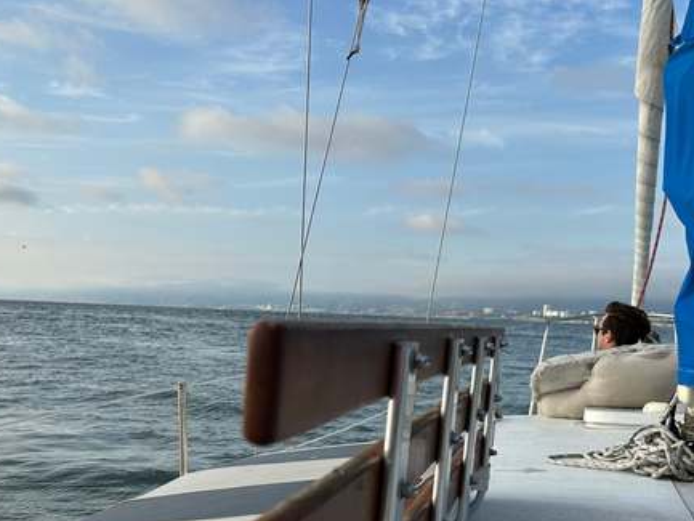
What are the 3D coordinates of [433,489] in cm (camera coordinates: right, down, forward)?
(19, 52, 179)

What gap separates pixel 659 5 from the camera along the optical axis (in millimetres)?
5136

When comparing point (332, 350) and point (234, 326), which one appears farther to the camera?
point (234, 326)

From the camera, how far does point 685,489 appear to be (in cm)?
346

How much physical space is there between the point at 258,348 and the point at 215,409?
424 inches

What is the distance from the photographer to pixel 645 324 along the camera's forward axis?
243 inches

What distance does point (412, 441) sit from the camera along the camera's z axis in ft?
4.62

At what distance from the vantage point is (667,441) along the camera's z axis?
3.73 metres

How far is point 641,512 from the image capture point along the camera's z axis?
298 cm

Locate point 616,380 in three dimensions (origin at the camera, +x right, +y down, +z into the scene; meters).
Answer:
(1.88, 0.86, 5.74)

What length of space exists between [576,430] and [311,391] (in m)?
4.82

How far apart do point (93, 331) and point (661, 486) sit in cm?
3440

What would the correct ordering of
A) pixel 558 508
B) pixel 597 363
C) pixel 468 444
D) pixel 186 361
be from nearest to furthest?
pixel 468 444
pixel 558 508
pixel 597 363
pixel 186 361

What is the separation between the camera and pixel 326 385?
2.75ft

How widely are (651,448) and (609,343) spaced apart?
8.37ft

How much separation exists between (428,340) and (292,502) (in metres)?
0.59

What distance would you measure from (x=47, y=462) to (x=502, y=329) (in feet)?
18.3

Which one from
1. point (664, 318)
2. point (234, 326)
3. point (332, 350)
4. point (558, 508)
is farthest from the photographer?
point (234, 326)

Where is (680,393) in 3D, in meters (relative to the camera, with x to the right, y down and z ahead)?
(1.56, 0.63, 3.87)

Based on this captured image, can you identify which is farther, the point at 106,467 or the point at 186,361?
the point at 186,361

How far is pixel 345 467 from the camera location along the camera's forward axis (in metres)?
1.01

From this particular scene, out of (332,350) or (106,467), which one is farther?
(106,467)

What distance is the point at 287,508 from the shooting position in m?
0.79
